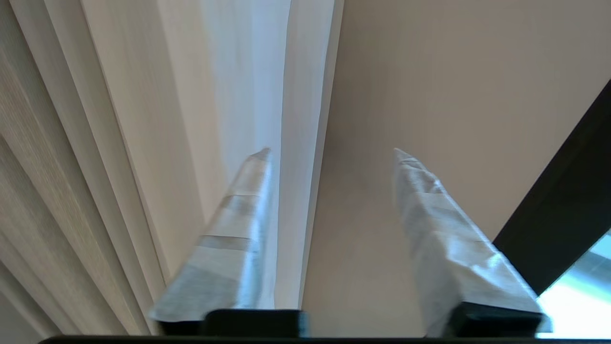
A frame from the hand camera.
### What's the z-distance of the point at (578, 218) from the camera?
Close to 321 millimeters.

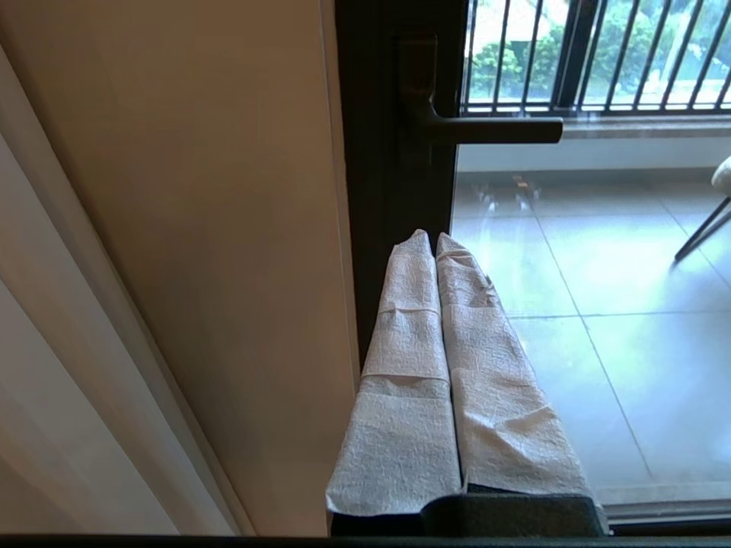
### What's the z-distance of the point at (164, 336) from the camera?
Close to 451 millimeters.

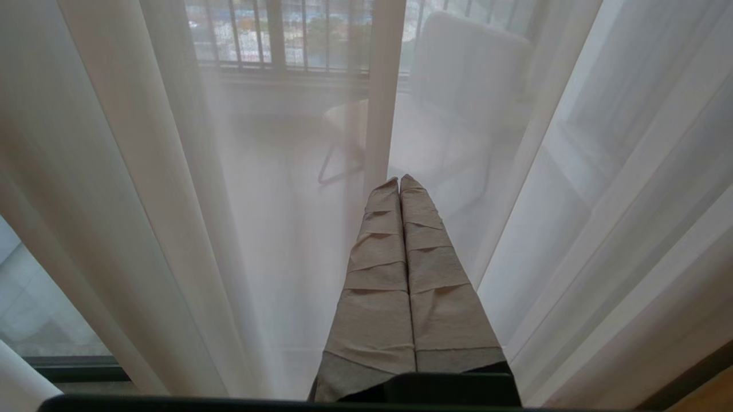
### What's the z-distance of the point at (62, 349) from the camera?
Close to 1131 millimeters.

